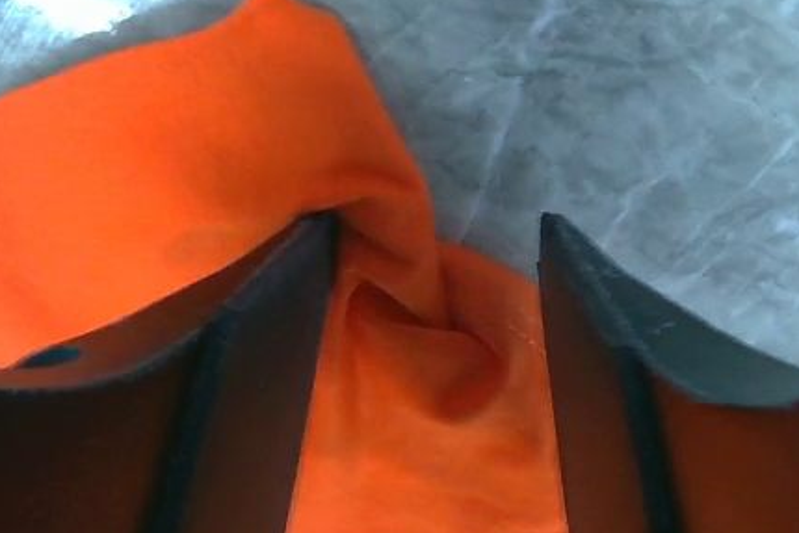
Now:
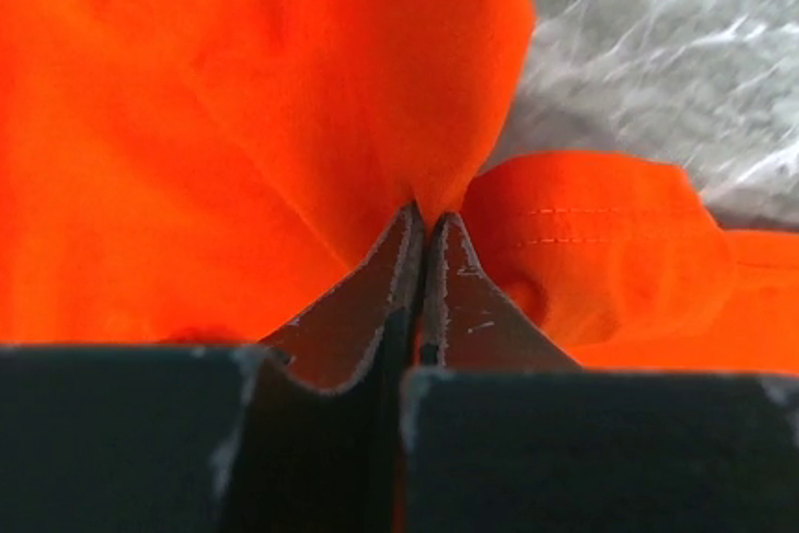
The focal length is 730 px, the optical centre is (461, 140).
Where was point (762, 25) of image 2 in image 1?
hidden
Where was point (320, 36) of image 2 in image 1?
hidden
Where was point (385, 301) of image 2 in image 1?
on the gripper
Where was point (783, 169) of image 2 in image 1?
hidden
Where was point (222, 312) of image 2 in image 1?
out of view
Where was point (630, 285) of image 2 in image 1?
out of view
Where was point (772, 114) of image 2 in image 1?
hidden
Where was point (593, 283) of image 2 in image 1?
out of view
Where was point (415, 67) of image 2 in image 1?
out of view
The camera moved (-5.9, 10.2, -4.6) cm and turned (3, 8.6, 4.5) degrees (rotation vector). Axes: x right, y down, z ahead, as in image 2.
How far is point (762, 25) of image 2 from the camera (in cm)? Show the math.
Same point in image 1: hidden, so can't triangulate
Depth ≈ 23.6 cm
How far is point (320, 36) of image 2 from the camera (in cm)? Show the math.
Same point in image 1: hidden, so can't triangulate
Depth ≈ 16.8 cm
